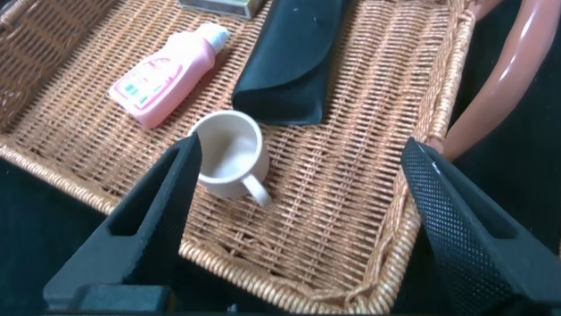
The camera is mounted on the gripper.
Less than 4 inches from the camera: is that where point (155, 98) is?
A: Yes B: No
B: No
camera to point (334, 201) distance pls
A: 8.2 inches B: 5.7 inches
A: 8.2 inches
What's the camera depth reading for point (507, 133)?
A: 4.0 inches B: 8.4 inches
B: 8.4 inches
